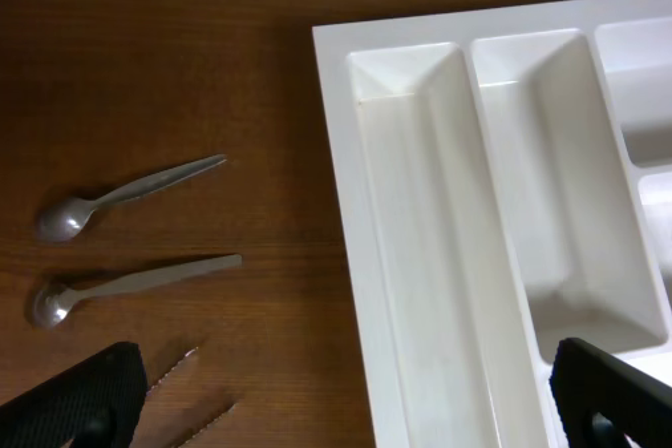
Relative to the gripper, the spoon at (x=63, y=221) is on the left.
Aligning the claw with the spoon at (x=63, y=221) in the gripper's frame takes 7.3 inches to the left and 2.1 inches down.
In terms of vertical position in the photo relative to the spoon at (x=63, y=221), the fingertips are further down.
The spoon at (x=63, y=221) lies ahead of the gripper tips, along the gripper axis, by 6.7 inches.
